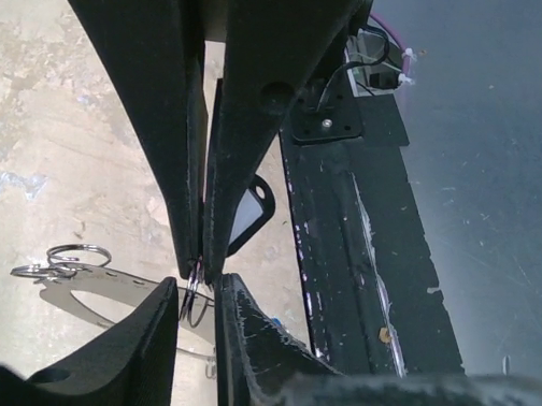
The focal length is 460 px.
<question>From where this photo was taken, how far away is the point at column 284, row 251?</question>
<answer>It's about 41.6 cm away.</answer>
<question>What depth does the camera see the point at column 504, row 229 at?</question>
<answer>42.7 cm or so.</answer>
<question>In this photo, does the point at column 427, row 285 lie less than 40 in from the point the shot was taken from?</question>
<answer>Yes.</answer>
